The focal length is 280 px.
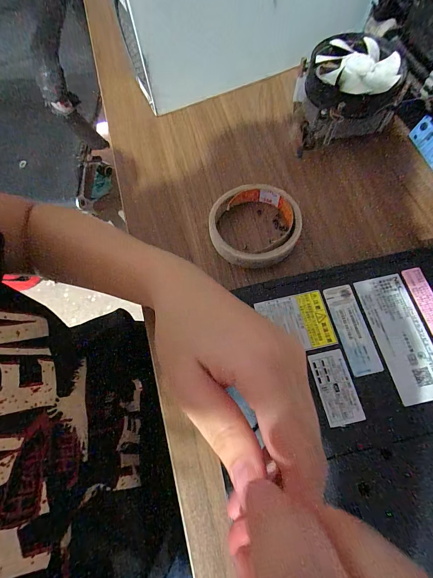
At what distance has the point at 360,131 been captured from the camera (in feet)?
1.027

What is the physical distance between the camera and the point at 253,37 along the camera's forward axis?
14.51 inches

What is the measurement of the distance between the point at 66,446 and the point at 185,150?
0.316 meters

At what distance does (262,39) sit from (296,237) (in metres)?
0.303

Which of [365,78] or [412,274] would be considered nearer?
[412,274]

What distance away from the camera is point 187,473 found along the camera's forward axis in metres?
0.216

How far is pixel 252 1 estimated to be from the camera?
0.310 m

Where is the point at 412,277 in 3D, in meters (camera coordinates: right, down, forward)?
(0.161, -0.010, 0.233)

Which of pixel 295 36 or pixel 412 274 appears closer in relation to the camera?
pixel 412 274

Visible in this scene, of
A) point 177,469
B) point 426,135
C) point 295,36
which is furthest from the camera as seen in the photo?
point 295,36

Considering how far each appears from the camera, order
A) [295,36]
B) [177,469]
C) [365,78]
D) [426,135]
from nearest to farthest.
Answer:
[177,469] < [365,78] < [426,135] < [295,36]

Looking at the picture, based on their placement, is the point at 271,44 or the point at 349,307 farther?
the point at 271,44

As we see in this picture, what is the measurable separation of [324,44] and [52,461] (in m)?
0.454

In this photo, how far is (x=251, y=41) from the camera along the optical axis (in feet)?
1.232

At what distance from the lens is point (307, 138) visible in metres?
0.306

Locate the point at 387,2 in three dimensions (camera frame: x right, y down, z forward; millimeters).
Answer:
(174, -290, 287)

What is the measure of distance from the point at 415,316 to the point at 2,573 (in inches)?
12.21

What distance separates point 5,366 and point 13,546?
0.334ft

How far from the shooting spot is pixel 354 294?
231 millimetres

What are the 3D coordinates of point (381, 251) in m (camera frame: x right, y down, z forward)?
(0.173, -0.039, 0.296)

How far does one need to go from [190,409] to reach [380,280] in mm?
194

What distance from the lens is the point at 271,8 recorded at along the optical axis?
32.7cm

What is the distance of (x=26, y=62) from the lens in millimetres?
463
